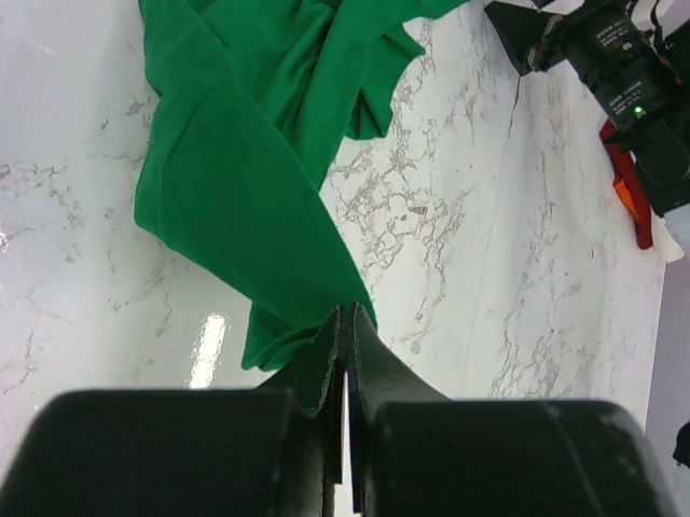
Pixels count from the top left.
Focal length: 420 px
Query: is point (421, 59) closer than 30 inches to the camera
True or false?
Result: True.
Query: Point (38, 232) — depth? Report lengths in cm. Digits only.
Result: 24.1
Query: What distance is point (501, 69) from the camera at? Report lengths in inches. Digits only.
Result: 19.2
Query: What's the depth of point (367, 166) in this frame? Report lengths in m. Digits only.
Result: 0.376
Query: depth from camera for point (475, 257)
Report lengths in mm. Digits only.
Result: 463
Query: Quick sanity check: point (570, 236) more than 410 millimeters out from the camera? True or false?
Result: True.
